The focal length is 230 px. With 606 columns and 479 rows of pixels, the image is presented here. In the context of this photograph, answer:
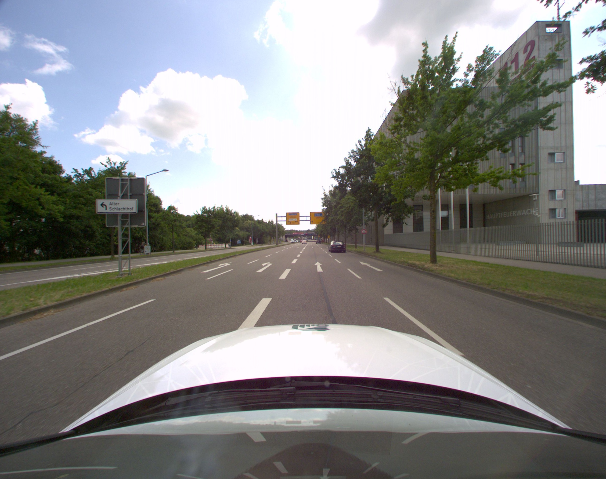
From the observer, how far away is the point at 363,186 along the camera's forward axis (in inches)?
816

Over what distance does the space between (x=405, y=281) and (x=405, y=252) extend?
51.1 feet

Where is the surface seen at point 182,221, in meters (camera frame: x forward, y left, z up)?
(34.46, 18.97, 2.50)

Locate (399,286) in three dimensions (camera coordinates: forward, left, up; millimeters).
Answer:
(7235, -2945, -1518)

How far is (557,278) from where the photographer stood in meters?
8.22

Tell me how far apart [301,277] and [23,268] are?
1857cm

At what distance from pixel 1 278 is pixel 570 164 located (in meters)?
55.1

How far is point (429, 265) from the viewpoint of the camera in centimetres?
1111

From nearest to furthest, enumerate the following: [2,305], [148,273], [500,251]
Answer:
[2,305] → [148,273] → [500,251]

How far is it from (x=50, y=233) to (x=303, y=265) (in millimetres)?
25939

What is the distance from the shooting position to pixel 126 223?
32440 mm

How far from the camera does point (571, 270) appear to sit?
10.1m

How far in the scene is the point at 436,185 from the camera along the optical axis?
47.3 ft

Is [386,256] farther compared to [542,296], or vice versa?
[386,256]

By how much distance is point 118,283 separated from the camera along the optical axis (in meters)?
7.17

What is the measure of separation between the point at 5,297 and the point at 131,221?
112 feet

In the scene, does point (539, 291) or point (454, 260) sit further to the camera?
point (454, 260)

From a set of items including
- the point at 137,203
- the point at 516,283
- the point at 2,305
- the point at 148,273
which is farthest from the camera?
the point at 148,273

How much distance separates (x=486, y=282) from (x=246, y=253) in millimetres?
21529

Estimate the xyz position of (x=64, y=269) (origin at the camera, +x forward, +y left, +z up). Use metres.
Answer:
(14.39, 15.39, -1.93)

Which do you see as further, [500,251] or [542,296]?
[500,251]

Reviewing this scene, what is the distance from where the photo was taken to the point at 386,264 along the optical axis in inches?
527

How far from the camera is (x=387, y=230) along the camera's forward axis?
1590 inches
